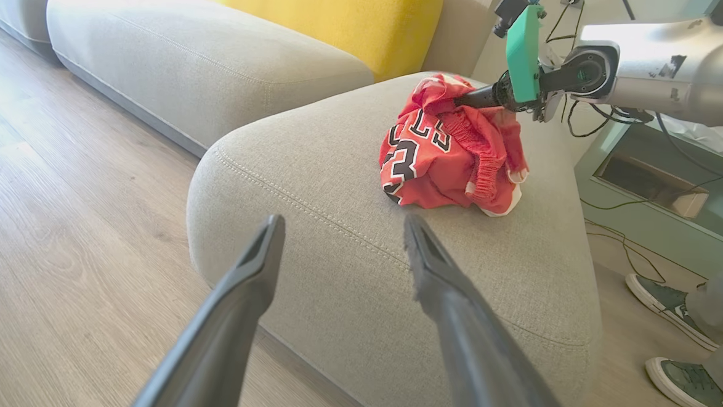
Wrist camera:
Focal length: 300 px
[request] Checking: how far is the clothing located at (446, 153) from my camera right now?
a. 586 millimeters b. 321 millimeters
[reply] b. 321 millimeters
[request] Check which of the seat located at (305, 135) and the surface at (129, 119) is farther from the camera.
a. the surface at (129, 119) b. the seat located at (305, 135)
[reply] a. the surface at (129, 119)
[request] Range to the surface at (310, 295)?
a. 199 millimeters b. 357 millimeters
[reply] b. 357 millimeters
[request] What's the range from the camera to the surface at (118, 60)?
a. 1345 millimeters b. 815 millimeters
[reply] b. 815 millimeters
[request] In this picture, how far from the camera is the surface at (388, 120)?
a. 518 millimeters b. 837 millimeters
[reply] a. 518 millimeters
